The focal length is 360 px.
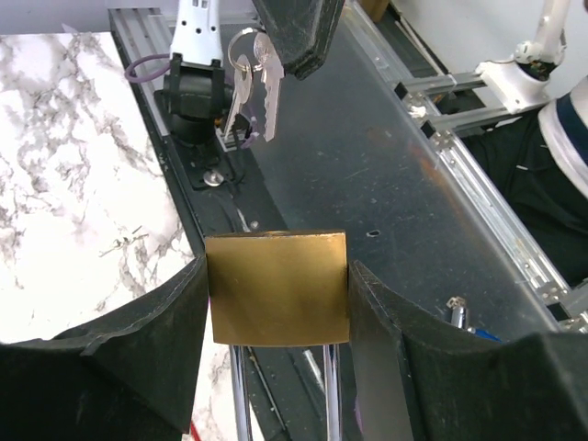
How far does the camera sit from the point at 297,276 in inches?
5.44

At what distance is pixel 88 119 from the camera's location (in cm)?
54.0

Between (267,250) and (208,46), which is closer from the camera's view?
(267,250)

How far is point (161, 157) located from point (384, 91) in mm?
500

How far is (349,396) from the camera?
461mm

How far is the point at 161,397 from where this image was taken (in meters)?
0.086

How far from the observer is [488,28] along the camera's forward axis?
6.750ft

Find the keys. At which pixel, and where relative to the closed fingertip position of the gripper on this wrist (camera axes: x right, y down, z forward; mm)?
(272, 78), offset (-2, -72, -20)

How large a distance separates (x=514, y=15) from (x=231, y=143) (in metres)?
2.102

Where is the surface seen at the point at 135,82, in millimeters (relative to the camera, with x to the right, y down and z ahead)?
(-263, -233, 583)

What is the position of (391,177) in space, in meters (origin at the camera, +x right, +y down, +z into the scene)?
(0.177, -0.088, 0.668)

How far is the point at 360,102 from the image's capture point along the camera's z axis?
2.433 feet

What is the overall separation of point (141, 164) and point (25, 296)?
22.5 cm

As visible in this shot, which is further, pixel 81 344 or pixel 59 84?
pixel 59 84

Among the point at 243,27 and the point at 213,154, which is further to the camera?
the point at 243,27

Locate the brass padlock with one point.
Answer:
(277,287)

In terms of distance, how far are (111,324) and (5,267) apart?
17.75 inches

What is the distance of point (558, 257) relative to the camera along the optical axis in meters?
0.772

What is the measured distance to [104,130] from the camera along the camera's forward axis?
53.9cm
